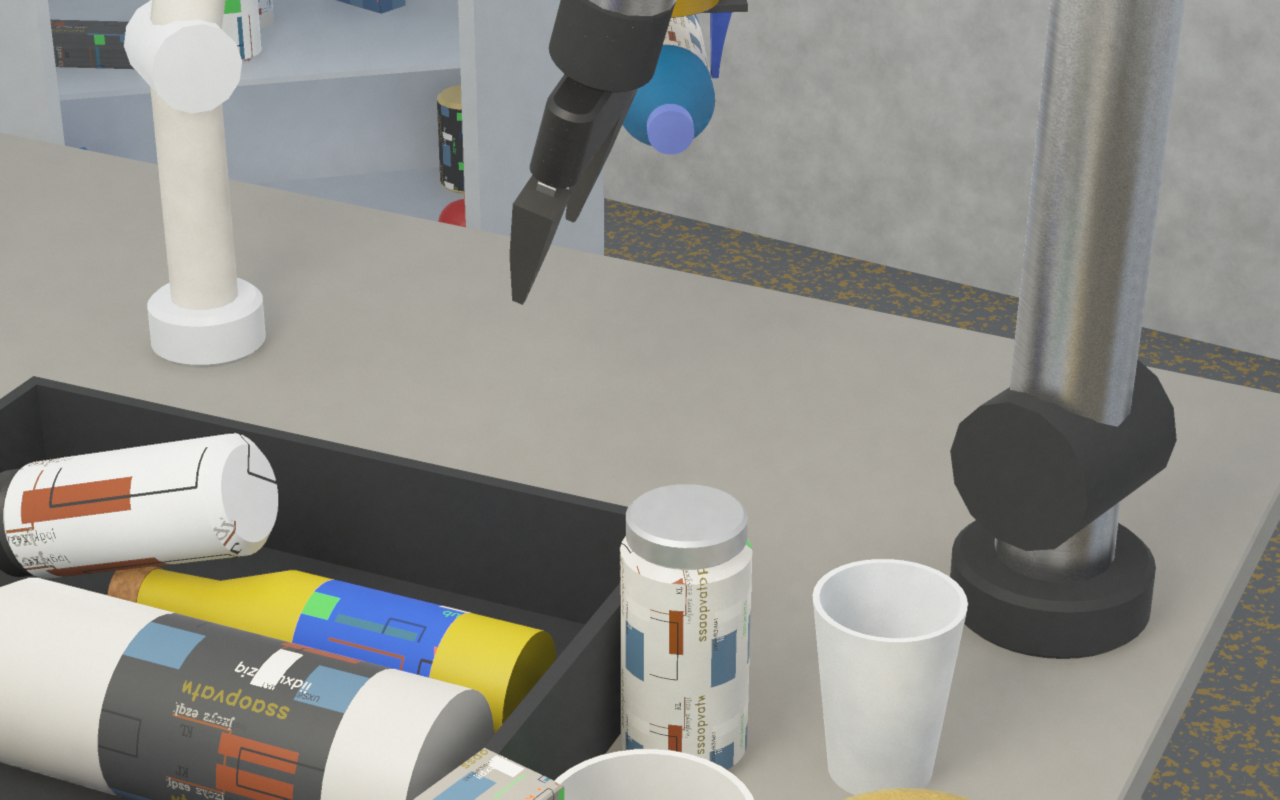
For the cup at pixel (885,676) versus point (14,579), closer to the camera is the cup at pixel (885,676).
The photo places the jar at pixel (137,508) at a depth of one thousand one hundred sixty-nine millimetres.
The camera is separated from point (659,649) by one thousand one hundred four millimetres.
